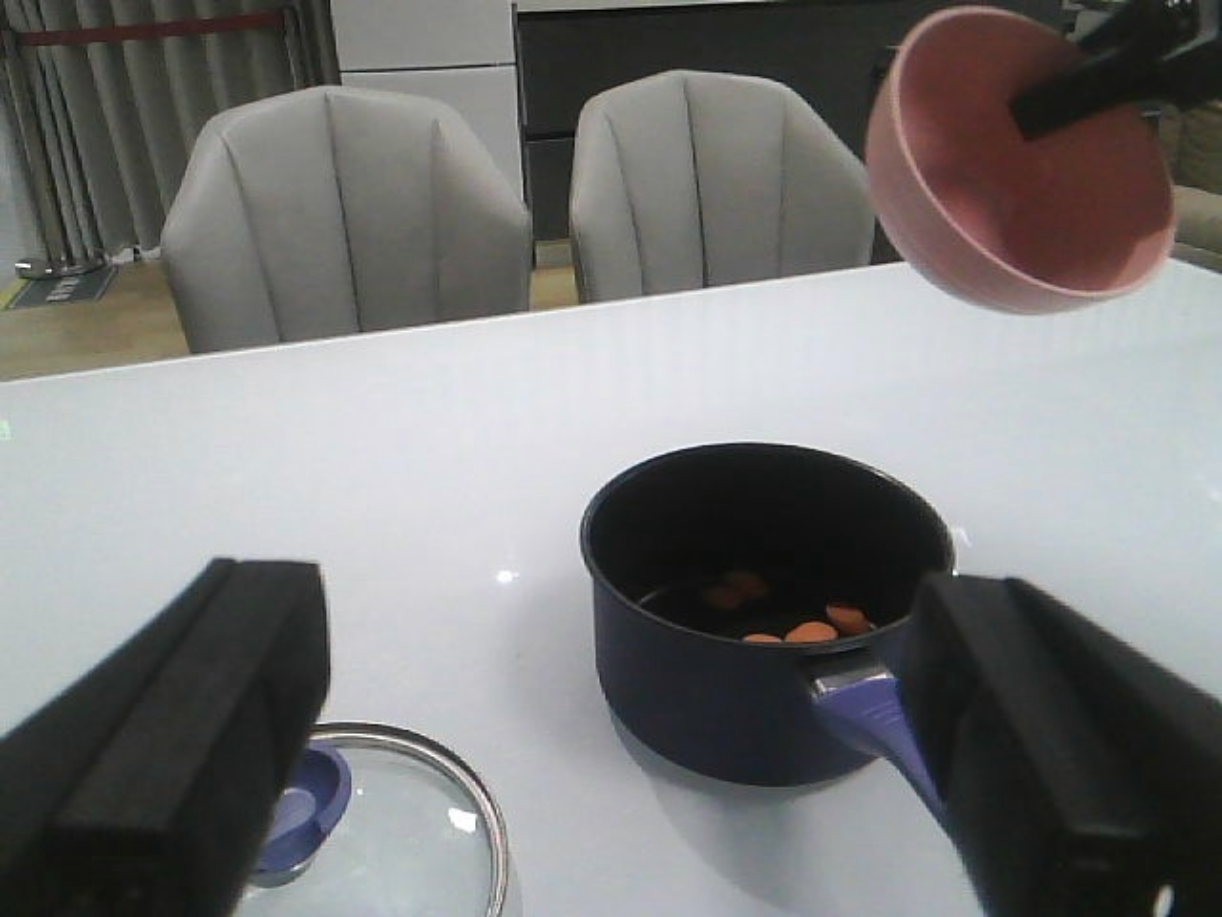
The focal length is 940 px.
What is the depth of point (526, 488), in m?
0.655
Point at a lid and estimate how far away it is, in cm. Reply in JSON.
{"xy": [413, 845], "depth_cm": 39.7}
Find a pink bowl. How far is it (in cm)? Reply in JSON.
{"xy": [1058, 220], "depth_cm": 41.9}
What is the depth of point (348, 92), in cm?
132.5
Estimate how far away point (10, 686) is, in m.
0.489
